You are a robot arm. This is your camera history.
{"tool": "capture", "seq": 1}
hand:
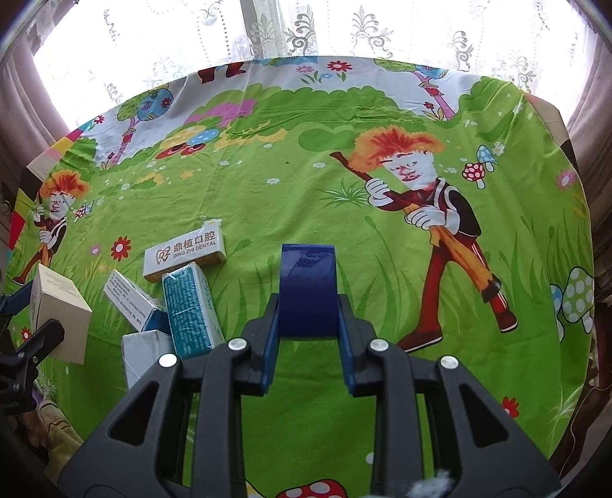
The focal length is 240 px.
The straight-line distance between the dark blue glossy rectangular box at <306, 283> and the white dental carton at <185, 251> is 12 centimeters.
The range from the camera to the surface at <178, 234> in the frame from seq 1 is 21 centimeters.
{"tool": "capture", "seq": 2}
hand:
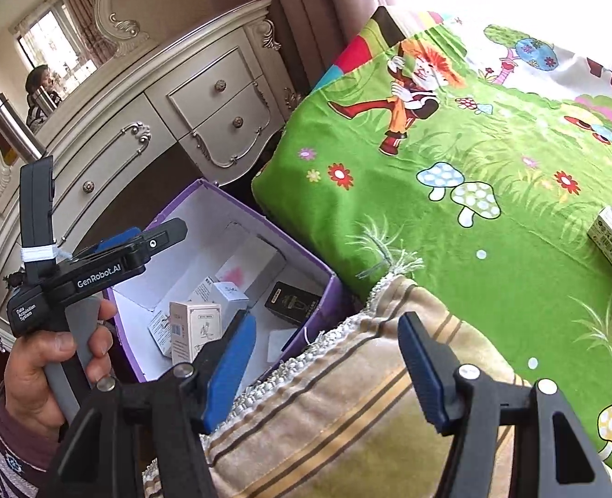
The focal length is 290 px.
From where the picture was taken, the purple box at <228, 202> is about 40 centimeters away.
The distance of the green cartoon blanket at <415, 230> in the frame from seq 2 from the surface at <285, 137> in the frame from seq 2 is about 20 centimeters.
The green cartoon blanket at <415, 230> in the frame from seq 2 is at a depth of 26 centimeters.
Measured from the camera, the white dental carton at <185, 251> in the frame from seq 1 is 18 centimeters away.
